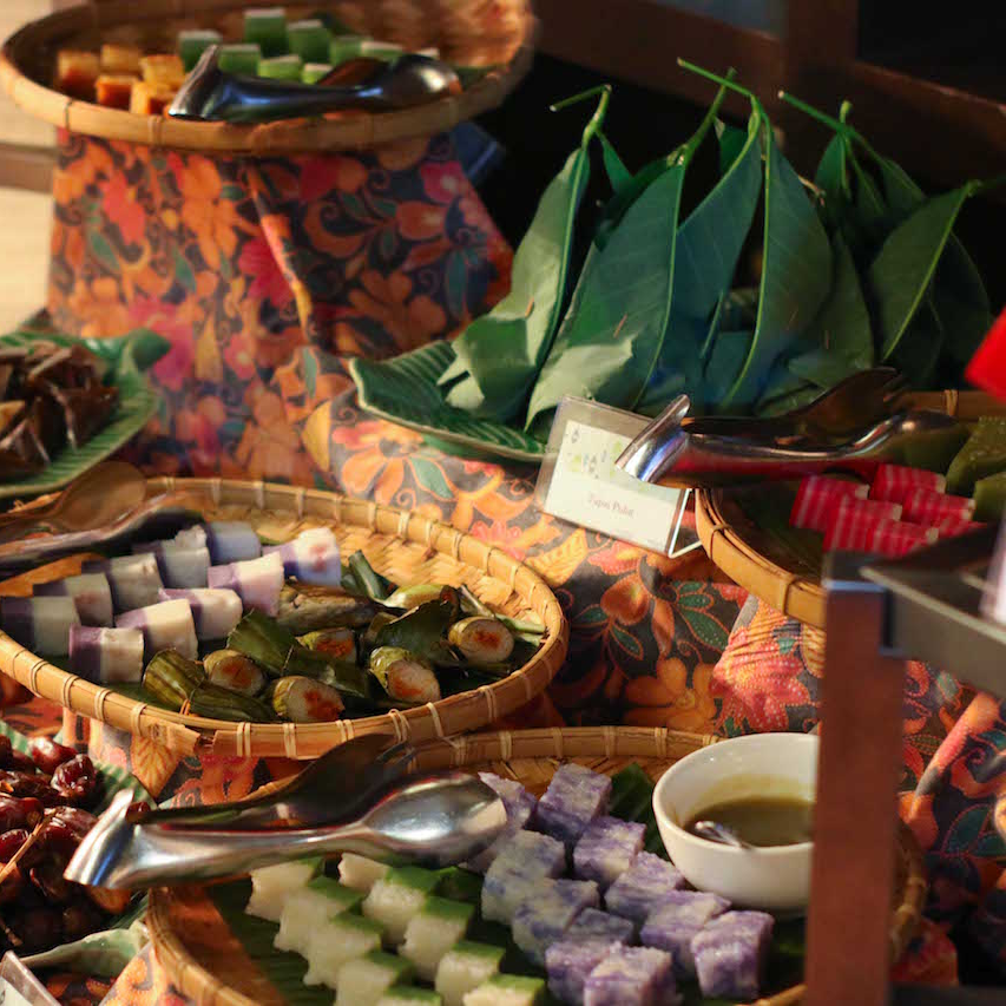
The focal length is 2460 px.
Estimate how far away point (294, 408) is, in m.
1.87
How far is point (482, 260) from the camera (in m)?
1.97
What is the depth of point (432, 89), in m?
1.92
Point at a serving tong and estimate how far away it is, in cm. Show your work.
Pixel: (786, 440)
Endpoints: (617, 461), (948, 415)
Apparent size = sqrt((948 - 617)^2 + (461 - 415)^2) = 334 px
Real size: about 19.0 cm
Depth = focal length * real size / apparent size = 2460 * 19.0 / 334 = 139.9 cm
